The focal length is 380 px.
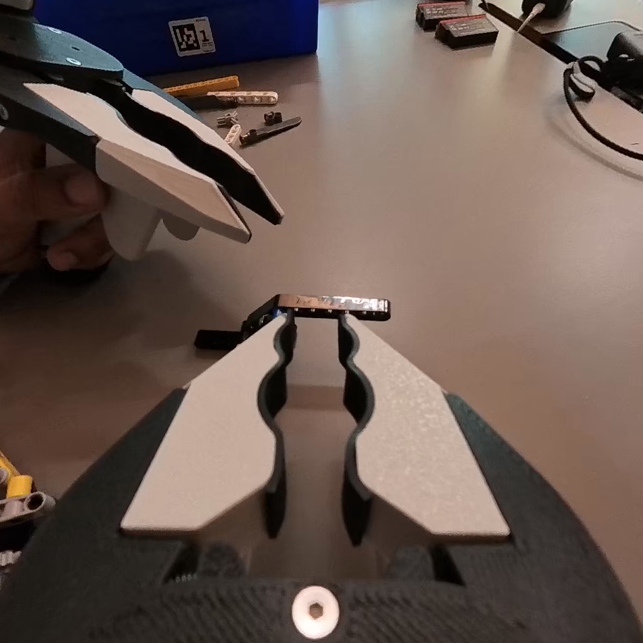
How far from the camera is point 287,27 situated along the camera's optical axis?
0.425 metres

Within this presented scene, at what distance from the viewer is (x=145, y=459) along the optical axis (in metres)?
0.073

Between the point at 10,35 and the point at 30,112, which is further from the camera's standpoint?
the point at 10,35

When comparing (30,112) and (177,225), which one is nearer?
(30,112)

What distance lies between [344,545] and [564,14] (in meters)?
0.626

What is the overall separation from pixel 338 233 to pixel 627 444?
196mm

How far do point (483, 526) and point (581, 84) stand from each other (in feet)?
1.400

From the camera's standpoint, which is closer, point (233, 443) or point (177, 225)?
point (233, 443)

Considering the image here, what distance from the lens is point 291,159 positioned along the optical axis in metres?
0.324

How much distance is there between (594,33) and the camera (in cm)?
44.4

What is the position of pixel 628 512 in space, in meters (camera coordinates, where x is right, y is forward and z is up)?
(0.125, 0.150, -0.079)

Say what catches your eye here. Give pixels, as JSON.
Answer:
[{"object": "cable", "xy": [640, 156]}, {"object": "table", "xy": [261, 228]}]

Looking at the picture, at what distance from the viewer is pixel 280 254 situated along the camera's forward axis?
10.03 inches

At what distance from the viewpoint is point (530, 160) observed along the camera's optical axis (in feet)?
1.000

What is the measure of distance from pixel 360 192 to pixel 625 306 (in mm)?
182

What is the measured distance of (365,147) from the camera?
32.8 centimetres

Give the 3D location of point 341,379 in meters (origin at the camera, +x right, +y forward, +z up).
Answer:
(0.010, 0.194, -0.031)

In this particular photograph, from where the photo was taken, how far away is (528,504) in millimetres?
66
